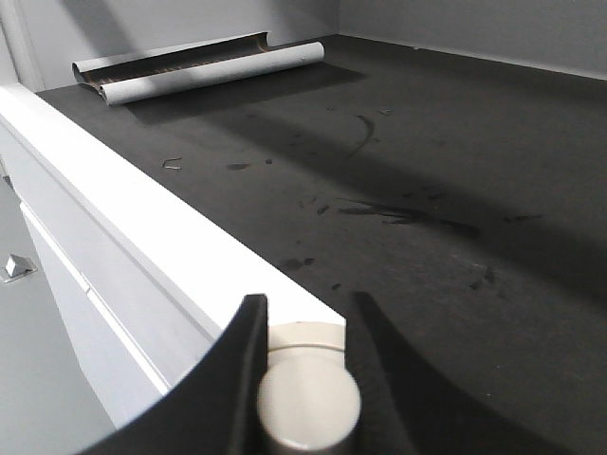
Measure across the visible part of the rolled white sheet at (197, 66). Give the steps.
Physical size: about 44.3 cm
Opposite edges: (84, 85), (323, 46)
Size in pixels = sqrt((323 - 84)^2 + (85 - 46)^2) = 242 px
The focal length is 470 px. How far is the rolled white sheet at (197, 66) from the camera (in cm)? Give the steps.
Depth = focal length * physical size / size in pixels = 470 * 44.3 / 242 = 86.0 cm
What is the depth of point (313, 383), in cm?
9.6
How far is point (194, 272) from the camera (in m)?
0.333
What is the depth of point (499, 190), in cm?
47.8
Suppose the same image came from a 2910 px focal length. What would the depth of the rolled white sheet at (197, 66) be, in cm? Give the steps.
Depth = focal length * physical size / size in pixels = 2910 * 44.3 / 242 = 532.7 cm
